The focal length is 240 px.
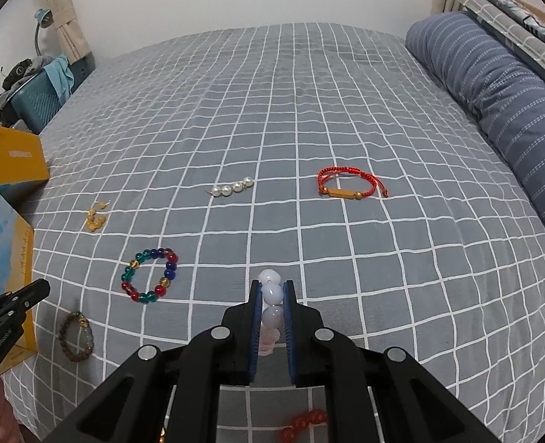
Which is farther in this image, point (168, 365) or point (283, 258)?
point (283, 258)

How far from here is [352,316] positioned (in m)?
0.177

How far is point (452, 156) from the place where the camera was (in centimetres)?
30.4

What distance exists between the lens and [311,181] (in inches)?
10.64

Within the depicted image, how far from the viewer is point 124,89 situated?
1.916 feet

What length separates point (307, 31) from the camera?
64.1 centimetres

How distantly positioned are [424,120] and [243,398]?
0.535 m

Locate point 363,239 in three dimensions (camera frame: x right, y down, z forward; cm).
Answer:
(8.9, 1.7, 21.8)

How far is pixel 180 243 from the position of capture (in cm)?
22.8

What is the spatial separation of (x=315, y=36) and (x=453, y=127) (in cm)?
56.8

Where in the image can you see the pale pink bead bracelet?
(271,299)

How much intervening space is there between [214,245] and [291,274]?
0.080 meters

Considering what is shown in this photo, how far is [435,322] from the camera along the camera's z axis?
0.164 meters

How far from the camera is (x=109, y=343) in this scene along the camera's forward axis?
166 mm

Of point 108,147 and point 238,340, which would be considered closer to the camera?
point 238,340

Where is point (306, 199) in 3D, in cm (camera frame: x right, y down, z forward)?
(3.7, -2.4, 25.3)

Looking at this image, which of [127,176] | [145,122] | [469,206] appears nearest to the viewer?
[469,206]

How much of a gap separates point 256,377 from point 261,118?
14.59 inches
